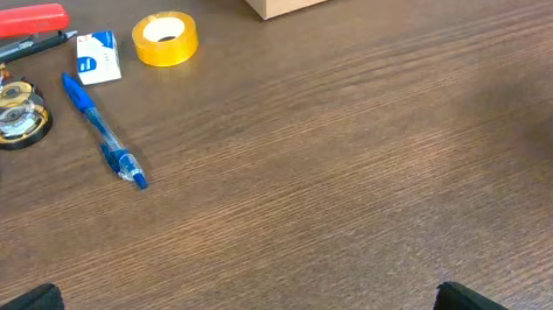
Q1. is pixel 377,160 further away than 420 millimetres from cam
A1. No.

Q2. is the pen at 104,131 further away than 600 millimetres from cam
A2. No.

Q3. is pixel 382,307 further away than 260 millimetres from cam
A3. No.

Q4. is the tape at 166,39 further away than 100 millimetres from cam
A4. Yes.

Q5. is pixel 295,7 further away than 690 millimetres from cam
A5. No.

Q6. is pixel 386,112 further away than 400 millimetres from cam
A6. No.

